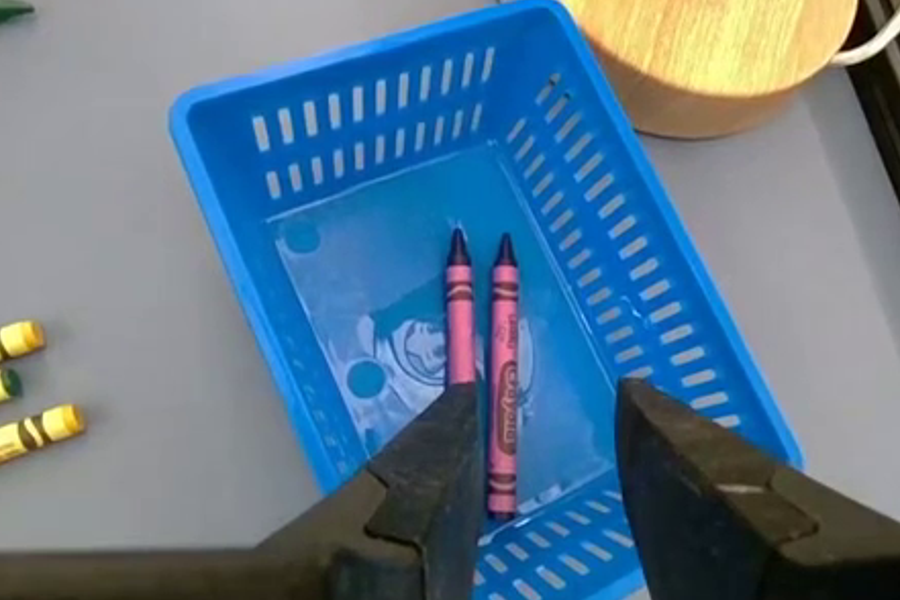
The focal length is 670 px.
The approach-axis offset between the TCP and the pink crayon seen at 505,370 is 3.6 inches.
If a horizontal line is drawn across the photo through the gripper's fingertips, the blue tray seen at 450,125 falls above it.
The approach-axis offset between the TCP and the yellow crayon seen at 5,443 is 2.3 inches.
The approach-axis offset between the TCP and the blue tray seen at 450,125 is 5.1 inches.
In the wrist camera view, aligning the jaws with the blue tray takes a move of 0.8 inches to the left and 1.4 inches up.
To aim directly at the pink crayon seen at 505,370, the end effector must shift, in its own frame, down.
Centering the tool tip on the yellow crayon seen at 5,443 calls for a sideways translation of 5.4 inches to the left.
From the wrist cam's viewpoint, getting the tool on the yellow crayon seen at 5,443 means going down.
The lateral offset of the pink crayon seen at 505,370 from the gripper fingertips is 0.1 inches to the left.
